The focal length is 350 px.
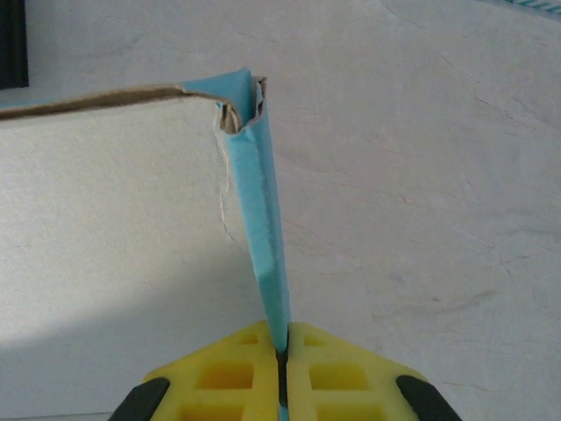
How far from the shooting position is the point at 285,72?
28.7cm

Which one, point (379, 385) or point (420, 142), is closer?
point (379, 385)

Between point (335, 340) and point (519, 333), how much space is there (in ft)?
0.820

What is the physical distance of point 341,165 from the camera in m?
0.274

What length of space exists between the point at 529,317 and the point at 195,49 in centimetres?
33.9

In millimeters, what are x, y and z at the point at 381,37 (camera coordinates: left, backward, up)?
(-91, -294, 150)

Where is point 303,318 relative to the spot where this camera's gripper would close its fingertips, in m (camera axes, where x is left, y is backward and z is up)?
(-0.019, -0.160, -0.043)

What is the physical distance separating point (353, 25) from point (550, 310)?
0.276m

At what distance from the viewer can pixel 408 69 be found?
28.9cm

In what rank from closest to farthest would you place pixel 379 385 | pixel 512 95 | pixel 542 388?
1. pixel 379 385
2. pixel 542 388
3. pixel 512 95

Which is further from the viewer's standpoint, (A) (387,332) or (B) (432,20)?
(B) (432,20)

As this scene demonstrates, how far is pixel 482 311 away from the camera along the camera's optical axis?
0.256m

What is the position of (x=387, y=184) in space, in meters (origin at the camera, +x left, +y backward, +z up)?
(-0.087, -0.272, 0.021)

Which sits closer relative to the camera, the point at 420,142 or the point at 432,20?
the point at 420,142

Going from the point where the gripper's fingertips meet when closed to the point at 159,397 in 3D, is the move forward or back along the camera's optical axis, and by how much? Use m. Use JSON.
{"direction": "back", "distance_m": 0.035}

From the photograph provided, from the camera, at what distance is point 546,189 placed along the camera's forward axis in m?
0.273

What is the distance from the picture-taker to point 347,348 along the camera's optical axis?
0.074 metres

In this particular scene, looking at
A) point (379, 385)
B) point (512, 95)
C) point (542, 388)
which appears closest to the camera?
point (379, 385)

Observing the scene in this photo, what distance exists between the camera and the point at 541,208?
0.887 ft

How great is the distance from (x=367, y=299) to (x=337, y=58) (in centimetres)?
19.9

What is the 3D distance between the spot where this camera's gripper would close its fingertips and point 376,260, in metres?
0.184

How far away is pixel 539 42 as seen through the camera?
29.6cm

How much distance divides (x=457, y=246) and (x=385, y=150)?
0.093 meters

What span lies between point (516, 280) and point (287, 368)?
10.40 inches

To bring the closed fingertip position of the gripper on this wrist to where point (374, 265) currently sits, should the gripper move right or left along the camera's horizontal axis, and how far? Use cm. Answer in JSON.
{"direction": "right", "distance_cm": 7.3}

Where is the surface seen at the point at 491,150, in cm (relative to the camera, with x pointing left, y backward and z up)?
(-17.5, -27.8, 5.0)

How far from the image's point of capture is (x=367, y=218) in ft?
0.875
